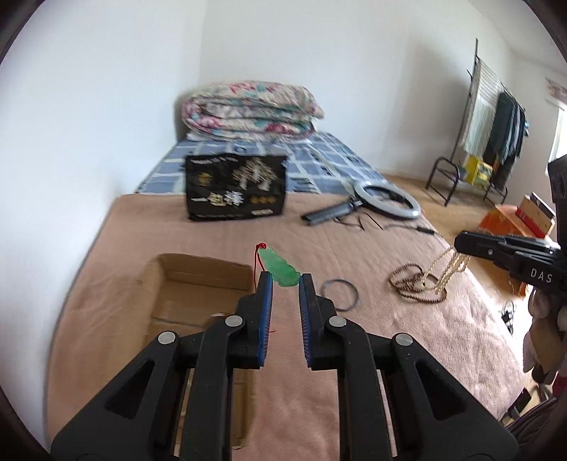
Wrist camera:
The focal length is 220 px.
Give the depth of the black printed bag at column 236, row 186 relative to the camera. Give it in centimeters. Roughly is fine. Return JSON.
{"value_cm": 47}
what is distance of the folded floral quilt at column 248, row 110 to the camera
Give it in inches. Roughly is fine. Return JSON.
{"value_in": 39}
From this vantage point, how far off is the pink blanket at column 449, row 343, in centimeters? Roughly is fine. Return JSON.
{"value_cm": 27}
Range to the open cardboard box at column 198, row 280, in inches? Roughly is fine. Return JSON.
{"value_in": 13}
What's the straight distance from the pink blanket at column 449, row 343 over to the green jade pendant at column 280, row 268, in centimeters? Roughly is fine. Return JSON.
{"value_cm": 39}
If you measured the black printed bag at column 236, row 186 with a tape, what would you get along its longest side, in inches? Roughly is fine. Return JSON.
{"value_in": 9}
